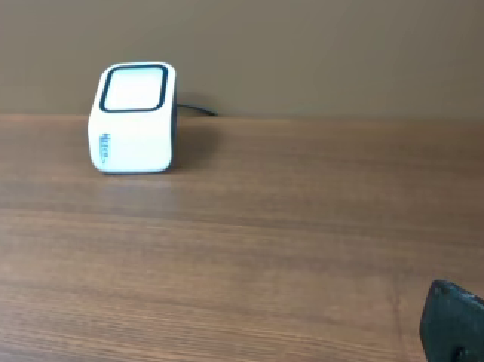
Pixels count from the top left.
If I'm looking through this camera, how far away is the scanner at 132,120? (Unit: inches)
19.9in.
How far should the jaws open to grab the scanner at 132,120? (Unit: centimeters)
Just about 9.3cm.
